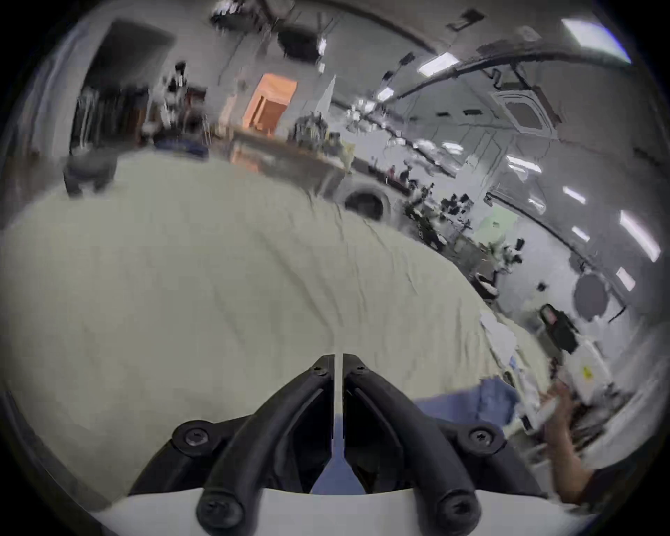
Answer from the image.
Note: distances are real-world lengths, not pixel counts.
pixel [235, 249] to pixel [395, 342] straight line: 38.3 centimetres
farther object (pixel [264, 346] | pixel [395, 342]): pixel [395, 342]
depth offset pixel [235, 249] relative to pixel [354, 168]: -102.6 centimetres
